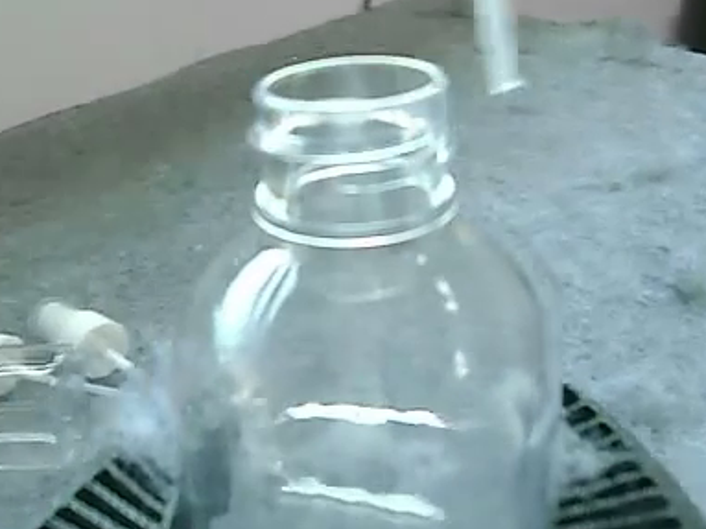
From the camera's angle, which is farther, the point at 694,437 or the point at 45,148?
the point at 45,148

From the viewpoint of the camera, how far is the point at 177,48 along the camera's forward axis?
57.2 cm

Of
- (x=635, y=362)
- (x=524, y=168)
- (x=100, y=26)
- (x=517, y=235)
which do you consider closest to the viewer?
(x=635, y=362)

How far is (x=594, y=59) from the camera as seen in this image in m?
0.609

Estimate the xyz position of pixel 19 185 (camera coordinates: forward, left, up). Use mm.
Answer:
(436, 180, 43)

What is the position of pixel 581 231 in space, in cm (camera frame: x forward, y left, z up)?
(41.4, -10.9, 1.6)

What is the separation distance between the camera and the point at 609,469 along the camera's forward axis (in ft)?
0.339

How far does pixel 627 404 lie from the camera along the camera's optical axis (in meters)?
0.313

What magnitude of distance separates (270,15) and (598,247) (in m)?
0.338

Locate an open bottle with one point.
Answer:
(360, 371)

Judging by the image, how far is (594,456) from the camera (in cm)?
10.5

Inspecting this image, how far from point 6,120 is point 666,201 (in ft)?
1.234

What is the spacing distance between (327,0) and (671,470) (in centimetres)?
48.9

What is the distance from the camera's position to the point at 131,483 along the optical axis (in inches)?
4.22

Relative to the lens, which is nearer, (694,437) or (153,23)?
(694,437)

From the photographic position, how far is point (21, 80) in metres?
0.491

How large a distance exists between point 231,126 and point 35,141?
0.117 m

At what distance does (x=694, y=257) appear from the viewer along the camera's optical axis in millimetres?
398
